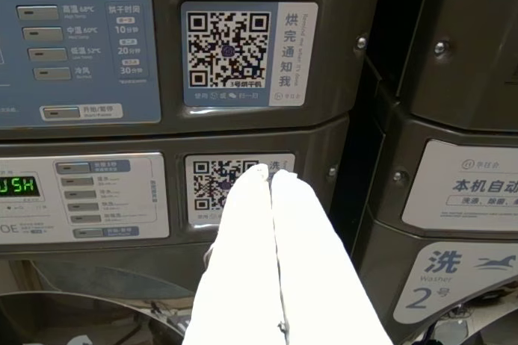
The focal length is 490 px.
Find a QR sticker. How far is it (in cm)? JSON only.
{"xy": [229, 34], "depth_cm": 36.4}
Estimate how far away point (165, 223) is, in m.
0.486
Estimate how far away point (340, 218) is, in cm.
59.8
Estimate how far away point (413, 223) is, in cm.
51.6
